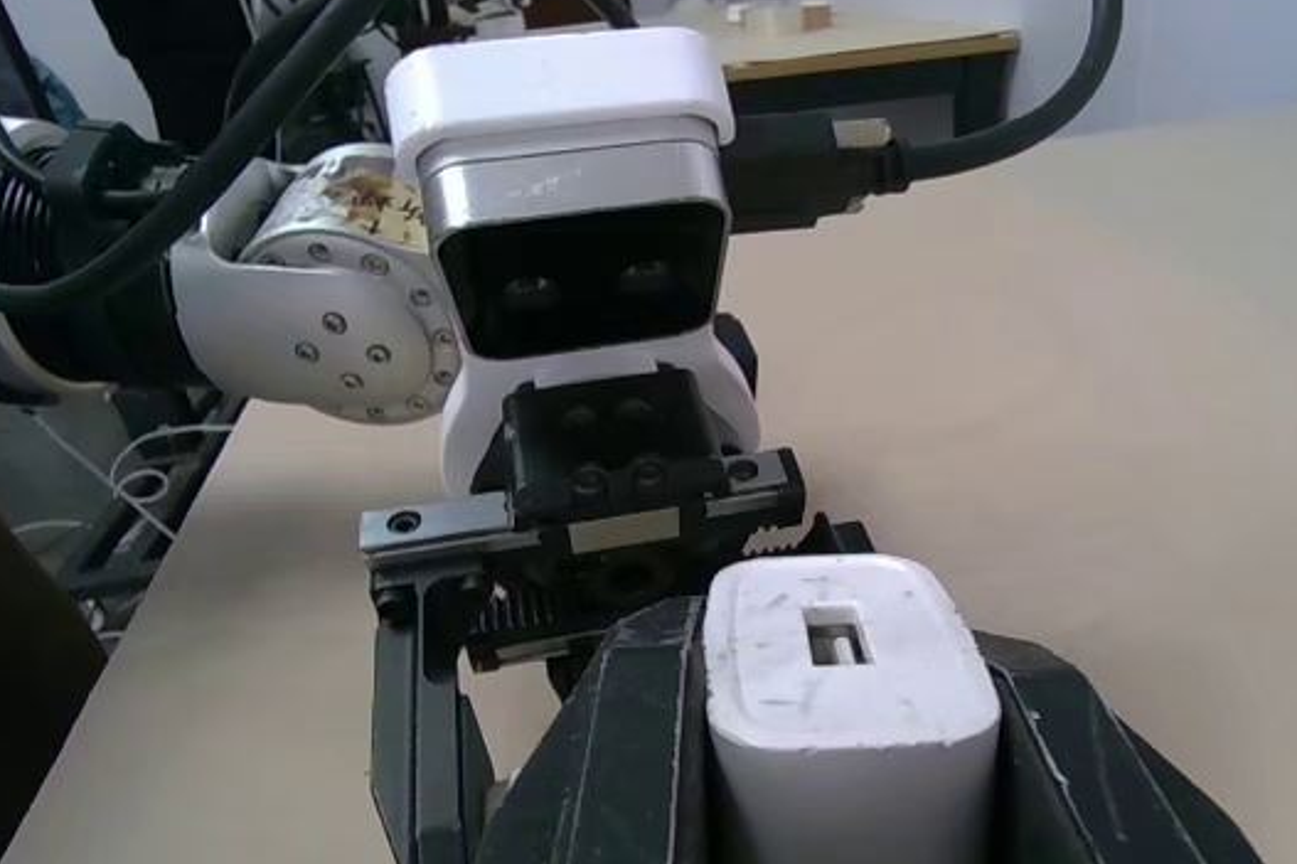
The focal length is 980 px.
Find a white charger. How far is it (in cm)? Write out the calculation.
Location: (852, 705)
Edge pixels: (722, 836), (985, 833)
Size in pixels = sqrt((985 - 722)^2 + (836 - 833)^2) = 263 px
Physical size ≈ 1.9 cm
Depth = focal length * physical size / size in pixels = 980 * 1.9 / 263 = 7.1 cm
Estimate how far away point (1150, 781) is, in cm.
6.6
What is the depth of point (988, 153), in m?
0.163
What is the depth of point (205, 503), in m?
0.319
